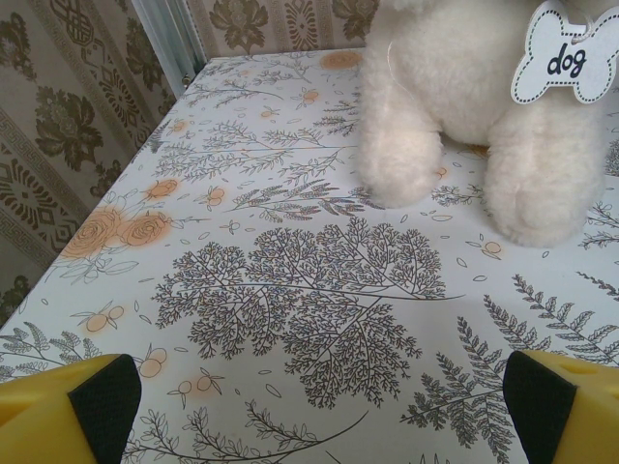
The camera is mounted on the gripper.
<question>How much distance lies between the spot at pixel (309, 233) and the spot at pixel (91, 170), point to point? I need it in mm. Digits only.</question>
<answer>247</answer>
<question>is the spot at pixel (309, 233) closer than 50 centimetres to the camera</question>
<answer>Yes</answer>
